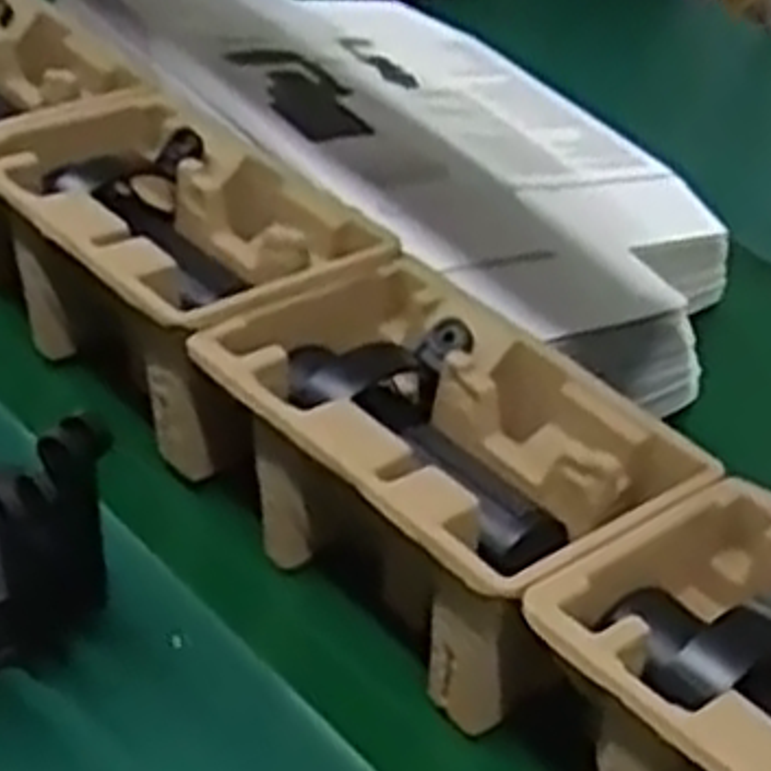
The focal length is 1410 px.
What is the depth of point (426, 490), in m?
0.637
